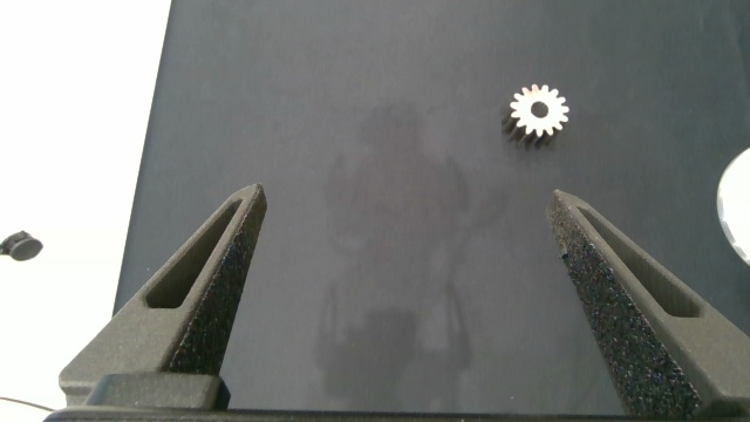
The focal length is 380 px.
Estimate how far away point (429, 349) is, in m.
0.32
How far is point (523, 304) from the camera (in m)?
0.33
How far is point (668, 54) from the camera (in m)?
0.38
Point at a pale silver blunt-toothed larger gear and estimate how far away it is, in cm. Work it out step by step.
Location: (534, 118)
Endpoints: (511, 104), (562, 127)
Apparent size = sqrt((562 - 511)^2 + (127 - 104)^2) = 56 px
True size: about 4.7 cm
Distance = focal length * true size / apparent size = 380 * 4.7 / 56 = 31.9 cm
